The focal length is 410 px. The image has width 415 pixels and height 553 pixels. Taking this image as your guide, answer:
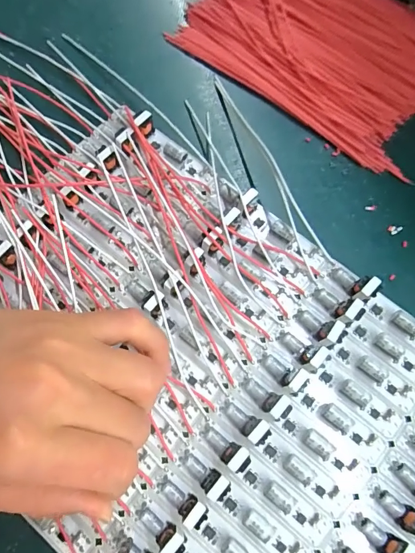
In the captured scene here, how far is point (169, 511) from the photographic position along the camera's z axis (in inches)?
7.02

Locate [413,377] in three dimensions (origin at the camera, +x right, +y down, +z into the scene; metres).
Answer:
(0.100, 0.050, 0.210)

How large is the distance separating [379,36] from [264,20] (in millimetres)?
69

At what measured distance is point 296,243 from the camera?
22.8cm

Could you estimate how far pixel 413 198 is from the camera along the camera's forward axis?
246 mm

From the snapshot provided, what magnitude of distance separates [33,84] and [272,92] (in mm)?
145

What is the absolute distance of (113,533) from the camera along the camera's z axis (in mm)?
173

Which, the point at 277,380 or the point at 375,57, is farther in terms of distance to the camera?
the point at 375,57

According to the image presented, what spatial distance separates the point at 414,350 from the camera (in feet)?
0.70

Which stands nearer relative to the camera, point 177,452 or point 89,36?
point 177,452

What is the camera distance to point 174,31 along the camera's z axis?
0.27 m

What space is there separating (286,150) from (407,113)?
71 mm

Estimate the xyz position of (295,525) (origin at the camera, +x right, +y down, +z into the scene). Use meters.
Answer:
(0.039, 0.112, 0.181)

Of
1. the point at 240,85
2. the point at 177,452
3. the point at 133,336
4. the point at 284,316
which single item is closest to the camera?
the point at 133,336

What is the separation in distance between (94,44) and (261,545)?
0.963ft

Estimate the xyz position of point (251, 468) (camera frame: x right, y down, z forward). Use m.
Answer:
(0.020, 0.090, 0.187)

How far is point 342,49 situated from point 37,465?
276mm

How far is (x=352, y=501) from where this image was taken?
18.7 centimetres

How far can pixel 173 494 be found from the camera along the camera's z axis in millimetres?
175

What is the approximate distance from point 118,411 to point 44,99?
192 mm

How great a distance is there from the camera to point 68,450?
0.423 ft

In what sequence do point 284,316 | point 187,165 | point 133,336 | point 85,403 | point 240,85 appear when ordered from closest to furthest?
point 85,403 → point 133,336 → point 284,316 → point 187,165 → point 240,85

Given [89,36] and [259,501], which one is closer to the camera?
[259,501]
